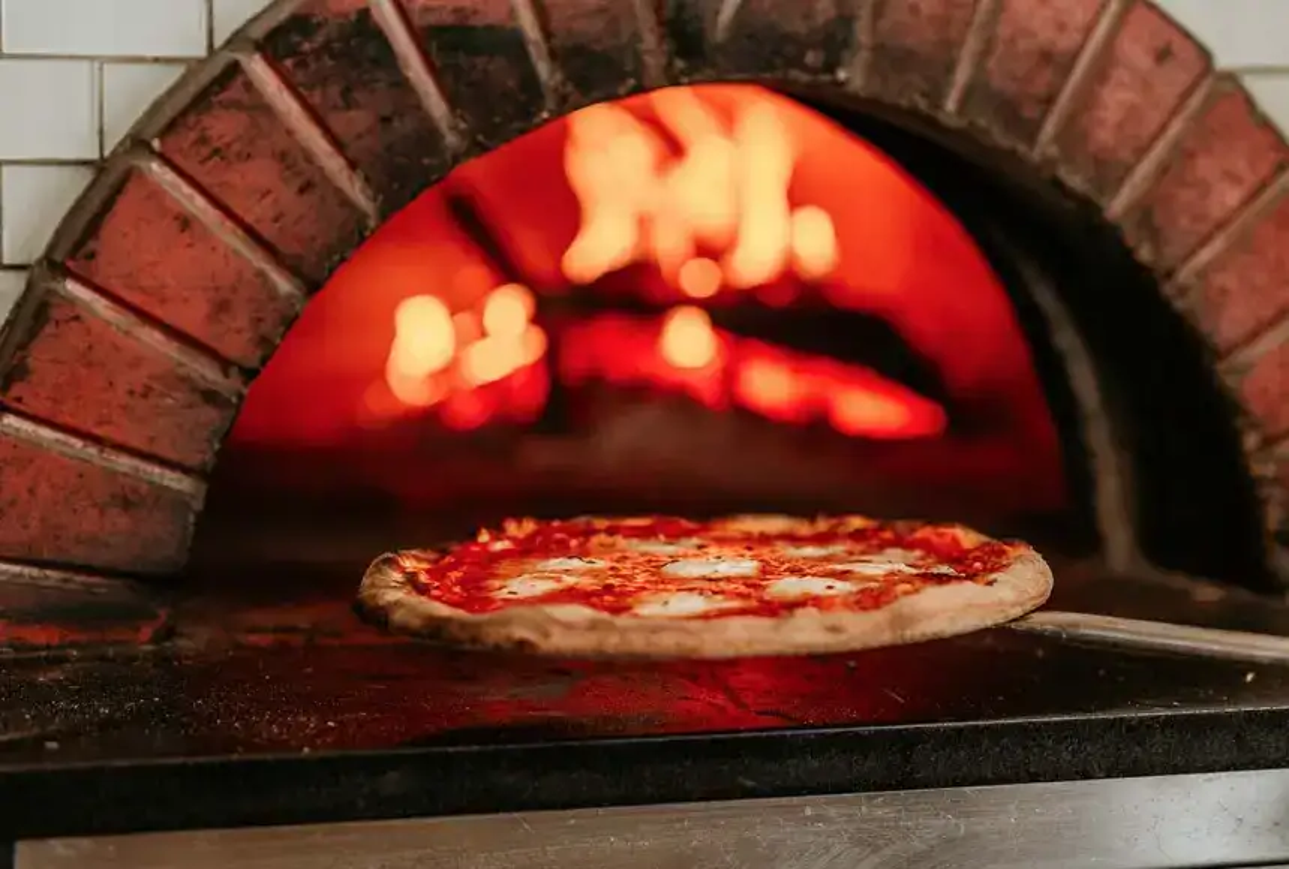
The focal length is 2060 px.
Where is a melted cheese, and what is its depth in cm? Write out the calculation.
Pixel: (711, 568)
Edge pixels: (663, 570), (760, 567)
Size in pixels = √((760 − 663)² + (570 − 567)²) = 97 px
Actual size ≈ 4.6 cm
Distance = focal length × actual size ÷ size in pixels = 2060 × 4.6 ÷ 97 = 97.7 cm
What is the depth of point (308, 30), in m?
0.935
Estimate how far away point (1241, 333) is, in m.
1.033
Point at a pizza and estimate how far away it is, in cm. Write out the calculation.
Pixel: (706, 588)
Edge pixels: (358, 600), (1048, 582)
Size in pixels = √((1048 − 358)² + (600 − 582)²) = 690 px
Actual size ≈ 31.2 cm
Distance = focal length × actual size ÷ size in pixels = 2060 × 31.2 ÷ 690 = 93.1 cm
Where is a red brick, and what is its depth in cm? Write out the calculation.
Pixel: (182, 274)
Edge pixels: (101, 220), (278, 340)
Size in pixels = √((278 − 101)² + (340 − 220)²) = 214 px
Actual size ≈ 9.7 cm
Distance = focal length × actual size ÷ size in pixels = 2060 × 9.7 ÷ 214 = 93.4 cm
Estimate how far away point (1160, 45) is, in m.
1.017
